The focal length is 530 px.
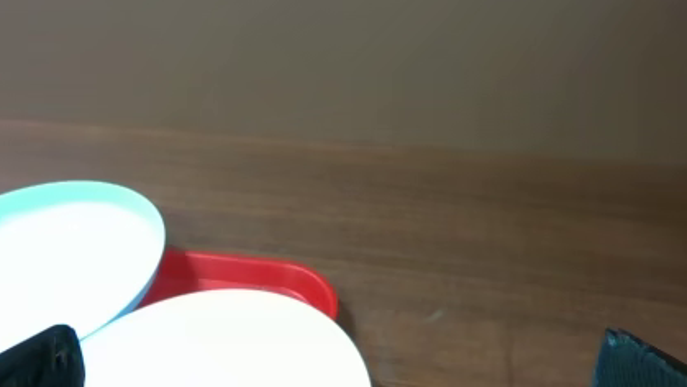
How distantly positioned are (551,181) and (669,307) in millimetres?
189

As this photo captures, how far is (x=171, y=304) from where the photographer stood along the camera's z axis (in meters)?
0.334

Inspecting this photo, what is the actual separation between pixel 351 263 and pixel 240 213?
0.405ft

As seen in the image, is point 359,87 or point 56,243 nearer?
point 56,243

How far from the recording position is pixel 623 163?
583mm

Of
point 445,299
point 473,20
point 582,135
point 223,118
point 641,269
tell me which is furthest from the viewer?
point 223,118

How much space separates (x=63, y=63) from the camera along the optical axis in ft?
2.063

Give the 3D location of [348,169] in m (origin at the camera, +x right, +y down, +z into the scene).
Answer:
(0.005, -0.026, 0.565)

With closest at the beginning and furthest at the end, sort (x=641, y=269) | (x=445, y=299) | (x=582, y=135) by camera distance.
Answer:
(x=445, y=299) < (x=641, y=269) < (x=582, y=135)

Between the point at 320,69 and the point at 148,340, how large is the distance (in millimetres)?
360

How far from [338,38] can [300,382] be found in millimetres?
381

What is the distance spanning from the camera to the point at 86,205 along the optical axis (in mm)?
433

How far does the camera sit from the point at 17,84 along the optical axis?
0.651m

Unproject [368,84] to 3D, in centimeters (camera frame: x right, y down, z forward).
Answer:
(2.7, -12.1, 58.5)

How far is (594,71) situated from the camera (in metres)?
0.542

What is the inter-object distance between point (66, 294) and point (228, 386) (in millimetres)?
150

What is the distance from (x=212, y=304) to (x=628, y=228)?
36.2 cm

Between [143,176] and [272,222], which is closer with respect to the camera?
[272,222]

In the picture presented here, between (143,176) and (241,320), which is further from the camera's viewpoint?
(143,176)

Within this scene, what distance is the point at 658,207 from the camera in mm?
503

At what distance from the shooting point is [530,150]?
59.4cm

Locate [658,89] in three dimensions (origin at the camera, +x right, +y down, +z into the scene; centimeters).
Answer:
(32.4, -10.7, 54.1)

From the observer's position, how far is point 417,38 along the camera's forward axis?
553 millimetres
